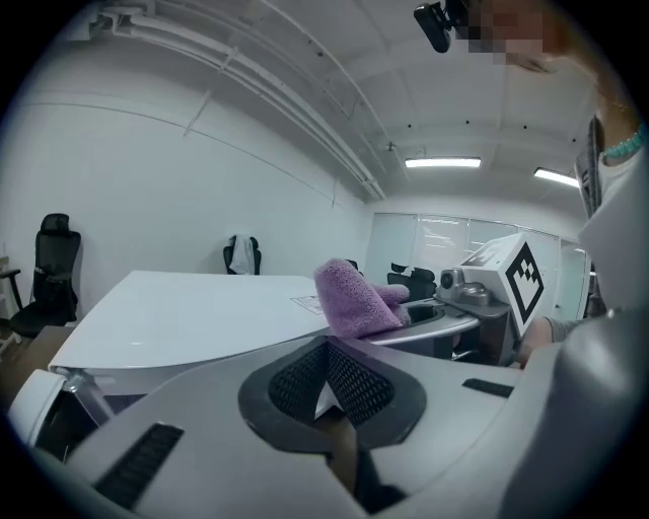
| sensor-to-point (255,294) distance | 23.9 centimeters. |
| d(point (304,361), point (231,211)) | 188.8 centimeters. |
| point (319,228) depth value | 270.0 centimeters. |
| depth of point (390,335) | 10.7 centimeters. |
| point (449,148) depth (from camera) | 204.3 centimeters. |
